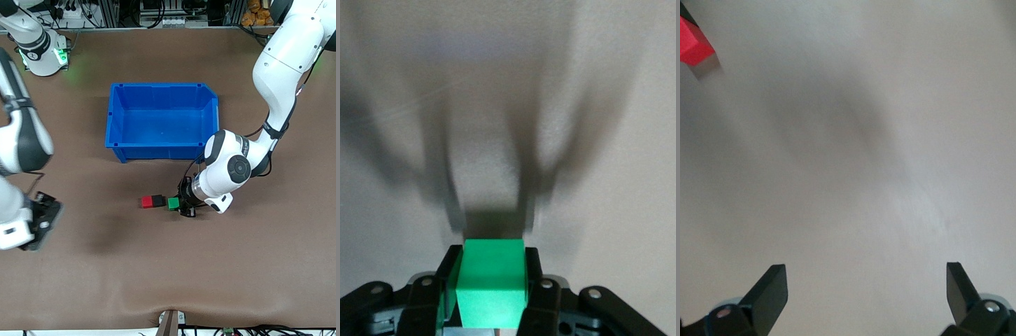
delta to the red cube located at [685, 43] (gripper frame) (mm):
214 to the left, then 185 up, then 166 forward
